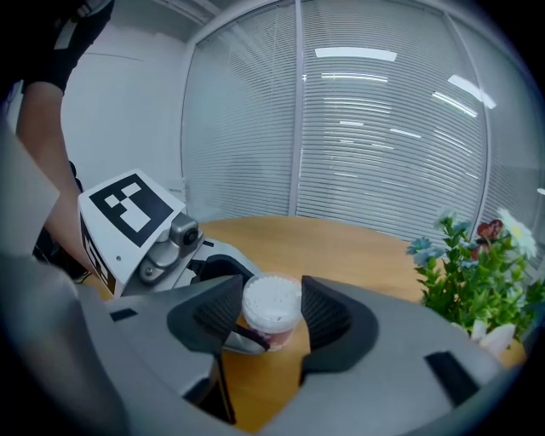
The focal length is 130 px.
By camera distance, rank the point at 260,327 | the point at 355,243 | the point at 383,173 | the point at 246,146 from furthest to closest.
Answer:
the point at 246,146 → the point at 383,173 → the point at 355,243 → the point at 260,327

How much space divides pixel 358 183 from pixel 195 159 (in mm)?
1141

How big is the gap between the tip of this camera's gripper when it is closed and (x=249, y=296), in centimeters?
2.9

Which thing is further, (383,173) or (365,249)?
(383,173)

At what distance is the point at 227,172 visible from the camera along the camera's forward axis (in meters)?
0.81

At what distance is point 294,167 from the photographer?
2.005ft

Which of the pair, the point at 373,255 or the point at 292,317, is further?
the point at 373,255

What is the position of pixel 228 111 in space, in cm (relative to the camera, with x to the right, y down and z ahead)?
(-28.2, -67.6, 67.2)

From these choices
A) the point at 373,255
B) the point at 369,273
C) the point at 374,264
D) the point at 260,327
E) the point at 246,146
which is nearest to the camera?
the point at 260,327

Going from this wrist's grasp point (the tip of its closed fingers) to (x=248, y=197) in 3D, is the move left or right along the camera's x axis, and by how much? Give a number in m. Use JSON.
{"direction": "left", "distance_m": 0.145}

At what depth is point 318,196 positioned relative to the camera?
61.4 centimetres

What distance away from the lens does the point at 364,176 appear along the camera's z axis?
494mm

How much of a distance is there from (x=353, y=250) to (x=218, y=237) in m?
0.37

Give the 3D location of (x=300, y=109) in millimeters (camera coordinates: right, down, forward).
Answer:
(133, -512, 508)

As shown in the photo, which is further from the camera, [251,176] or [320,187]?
[251,176]

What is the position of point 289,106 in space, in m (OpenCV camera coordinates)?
(0.089, -0.555, 0.532)

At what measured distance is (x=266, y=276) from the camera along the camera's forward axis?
127 millimetres

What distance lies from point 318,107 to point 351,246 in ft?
2.02

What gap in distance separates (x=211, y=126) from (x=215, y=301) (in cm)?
105.7

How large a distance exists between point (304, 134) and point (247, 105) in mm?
404

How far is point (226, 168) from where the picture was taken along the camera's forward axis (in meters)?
0.81

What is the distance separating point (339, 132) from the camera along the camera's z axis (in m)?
0.48

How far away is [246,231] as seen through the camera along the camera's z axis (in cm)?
37.7

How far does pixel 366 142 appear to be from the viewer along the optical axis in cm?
44.6

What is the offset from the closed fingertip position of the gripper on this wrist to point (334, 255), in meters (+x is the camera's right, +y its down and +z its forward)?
(0.156, 0.044, 0.179)

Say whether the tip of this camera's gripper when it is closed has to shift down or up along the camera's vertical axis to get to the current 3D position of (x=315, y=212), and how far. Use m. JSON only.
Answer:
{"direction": "up", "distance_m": 0.070}

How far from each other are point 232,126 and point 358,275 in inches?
36.77
